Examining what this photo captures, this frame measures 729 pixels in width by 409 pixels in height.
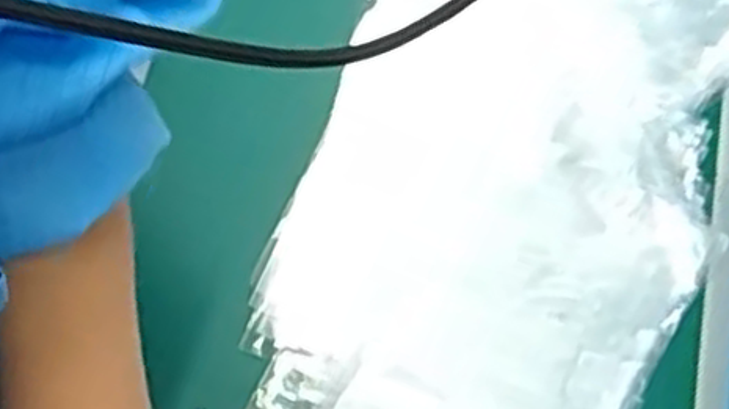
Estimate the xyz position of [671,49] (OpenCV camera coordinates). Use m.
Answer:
(0.163, -0.083, 0.596)

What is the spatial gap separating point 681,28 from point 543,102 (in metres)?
0.097

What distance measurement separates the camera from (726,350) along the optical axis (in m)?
0.532

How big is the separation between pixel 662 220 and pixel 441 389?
141 mm

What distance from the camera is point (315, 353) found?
510 mm

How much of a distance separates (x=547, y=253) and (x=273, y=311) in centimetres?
13.7

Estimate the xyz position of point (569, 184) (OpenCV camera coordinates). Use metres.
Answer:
(0.102, -0.010, 0.552)

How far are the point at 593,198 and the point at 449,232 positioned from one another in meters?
0.077

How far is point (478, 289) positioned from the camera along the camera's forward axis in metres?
0.525

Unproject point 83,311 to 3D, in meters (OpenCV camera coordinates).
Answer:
(-0.088, 0.033, 0.328)

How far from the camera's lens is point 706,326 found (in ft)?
1.740

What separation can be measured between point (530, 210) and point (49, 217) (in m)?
0.286

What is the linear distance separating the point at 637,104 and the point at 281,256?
20.4 centimetres

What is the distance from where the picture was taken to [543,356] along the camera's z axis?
1.693ft

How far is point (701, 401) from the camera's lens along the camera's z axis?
518 millimetres

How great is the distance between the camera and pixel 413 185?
542 millimetres

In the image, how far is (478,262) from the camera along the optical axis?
52.9 cm

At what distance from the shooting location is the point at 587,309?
52.7 centimetres
